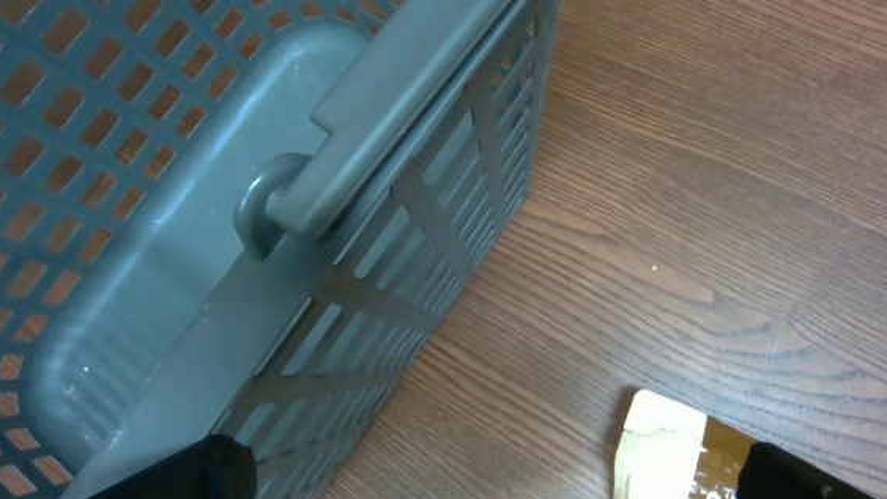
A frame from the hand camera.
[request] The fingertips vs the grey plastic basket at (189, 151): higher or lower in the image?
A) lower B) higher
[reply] A
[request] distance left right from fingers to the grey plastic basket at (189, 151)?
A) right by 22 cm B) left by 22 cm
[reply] B
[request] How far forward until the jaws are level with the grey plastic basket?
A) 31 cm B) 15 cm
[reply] A
